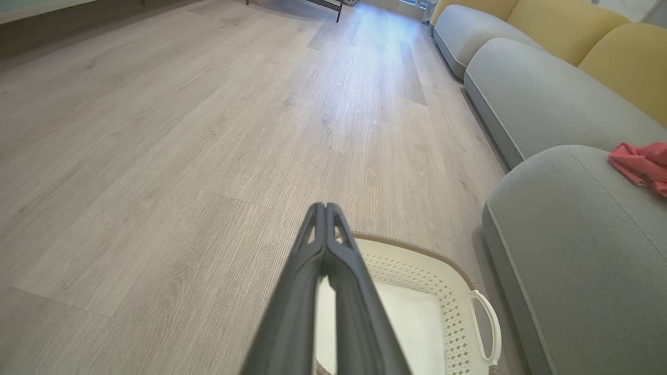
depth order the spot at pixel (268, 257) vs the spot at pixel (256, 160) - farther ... The spot at pixel (256, 160)
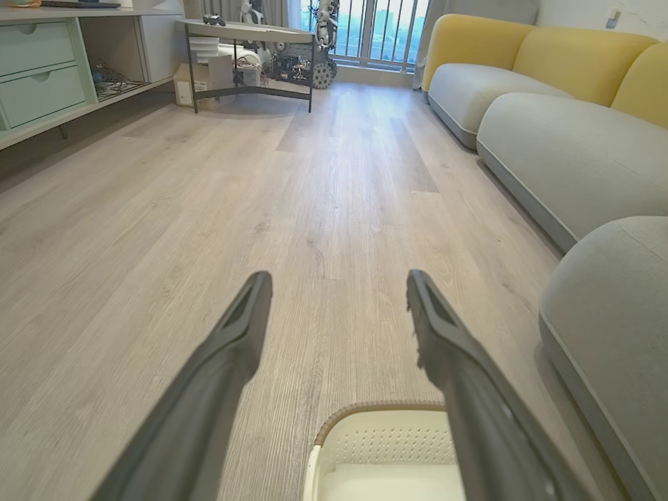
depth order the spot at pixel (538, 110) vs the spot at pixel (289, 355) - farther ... The spot at pixel (538, 110)
